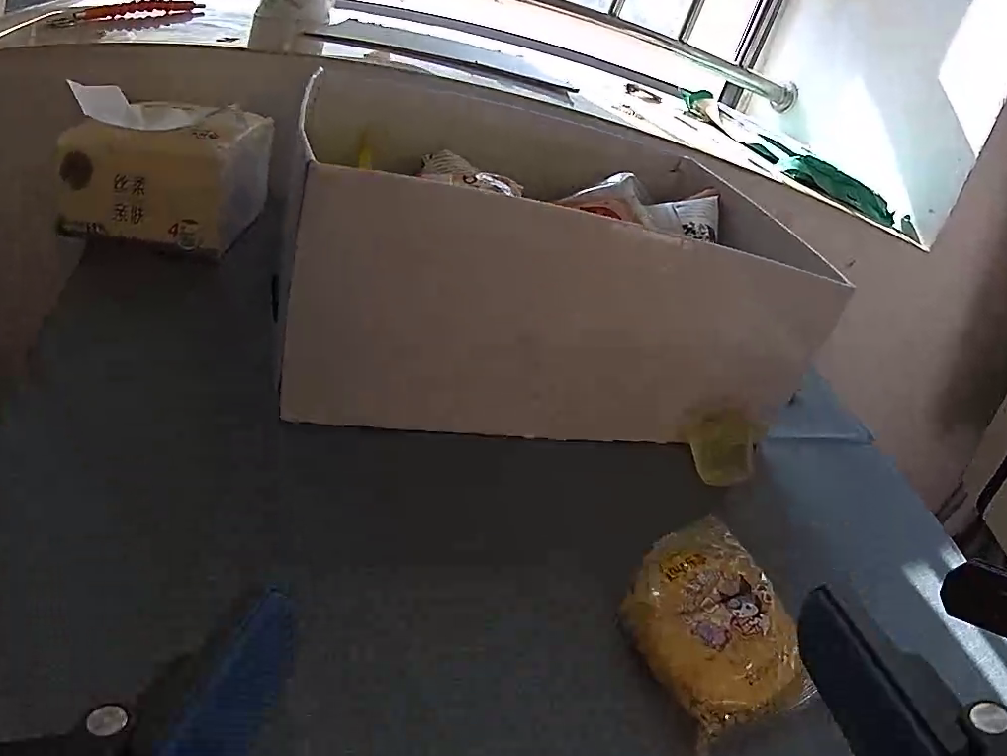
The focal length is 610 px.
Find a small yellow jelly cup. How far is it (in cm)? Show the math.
Position in the image: (720, 440)
Opposite edges: (713, 412), (737, 482)
Span in the image = √((737 − 713)² + (482 − 412)²) = 74 px
Physical span ≈ 4.1 cm
Distance = focal length × physical span / span in the image = 610 × 4.1 / 74 = 33.8 cm
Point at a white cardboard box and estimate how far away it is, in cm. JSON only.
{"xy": [545, 331], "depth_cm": 26.2}
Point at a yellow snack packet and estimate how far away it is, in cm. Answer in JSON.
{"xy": [713, 633], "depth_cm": 21.8}
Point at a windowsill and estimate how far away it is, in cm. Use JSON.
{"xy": [466, 25], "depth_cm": 82.4}
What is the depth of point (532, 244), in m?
0.231
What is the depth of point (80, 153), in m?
0.265
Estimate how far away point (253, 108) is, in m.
0.385
